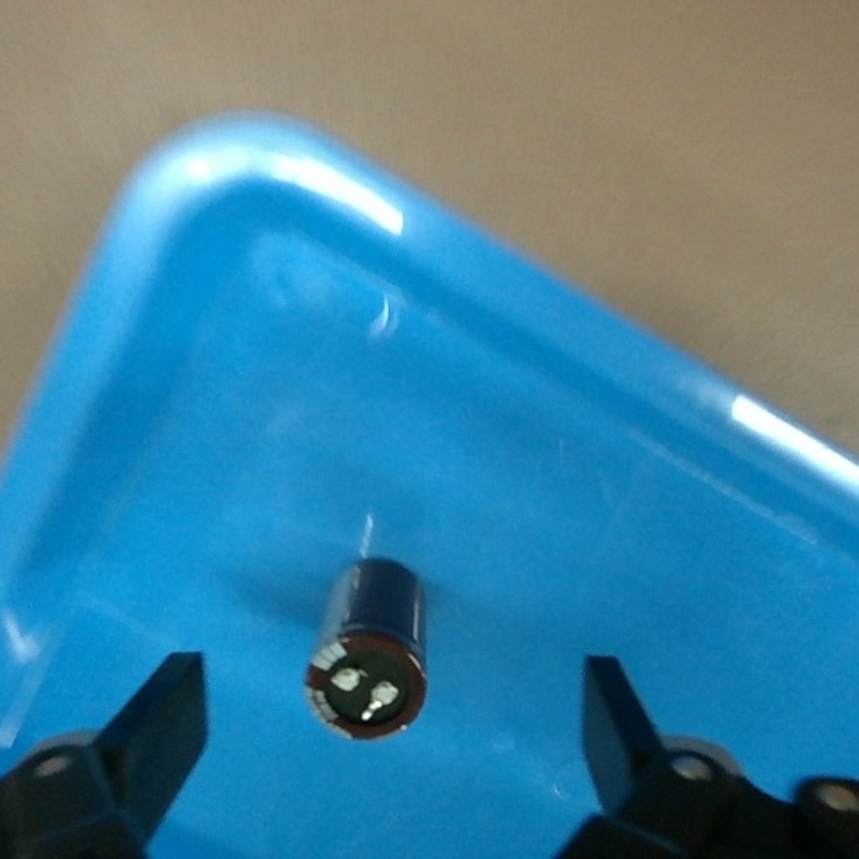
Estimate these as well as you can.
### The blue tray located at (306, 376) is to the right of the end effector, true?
No.

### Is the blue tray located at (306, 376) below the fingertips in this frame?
No.

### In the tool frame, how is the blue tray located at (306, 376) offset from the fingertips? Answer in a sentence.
You'd move 1.1 inches to the left, 3.0 inches up and 1.7 inches forward.

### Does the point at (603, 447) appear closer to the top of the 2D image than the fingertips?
Yes.

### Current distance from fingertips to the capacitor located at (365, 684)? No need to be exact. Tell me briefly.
approx 1 centimeter

